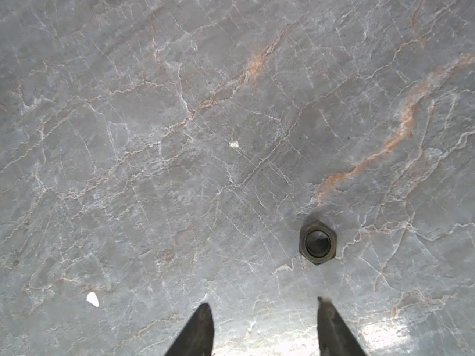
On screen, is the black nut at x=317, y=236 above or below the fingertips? Above
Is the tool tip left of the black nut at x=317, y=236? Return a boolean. True
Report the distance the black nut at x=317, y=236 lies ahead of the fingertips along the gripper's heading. 67 millimetres
